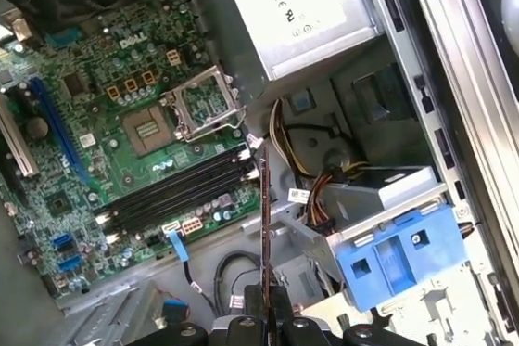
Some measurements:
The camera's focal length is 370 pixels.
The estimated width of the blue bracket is 0.042 m.
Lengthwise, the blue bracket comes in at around 0.082 m.
